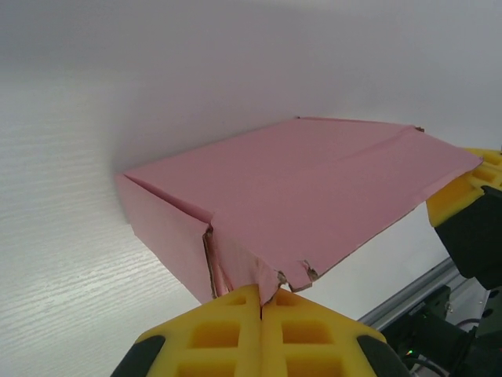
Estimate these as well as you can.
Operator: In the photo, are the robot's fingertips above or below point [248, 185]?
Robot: Below
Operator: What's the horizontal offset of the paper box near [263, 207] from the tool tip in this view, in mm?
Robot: Right 3 mm
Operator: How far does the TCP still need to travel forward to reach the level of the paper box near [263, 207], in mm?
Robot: 26 mm
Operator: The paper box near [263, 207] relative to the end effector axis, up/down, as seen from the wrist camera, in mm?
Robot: Up 18 mm
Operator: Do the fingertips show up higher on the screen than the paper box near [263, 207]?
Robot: No
